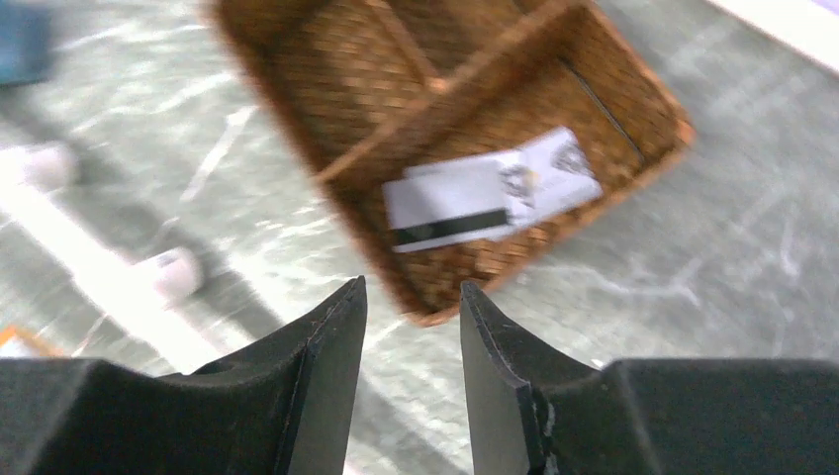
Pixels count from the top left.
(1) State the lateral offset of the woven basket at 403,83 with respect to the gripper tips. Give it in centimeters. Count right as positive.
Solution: -1.4
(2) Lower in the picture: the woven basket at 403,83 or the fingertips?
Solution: the fingertips
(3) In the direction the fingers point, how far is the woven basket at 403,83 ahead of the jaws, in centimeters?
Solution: 22.1
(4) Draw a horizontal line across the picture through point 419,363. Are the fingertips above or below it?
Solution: above
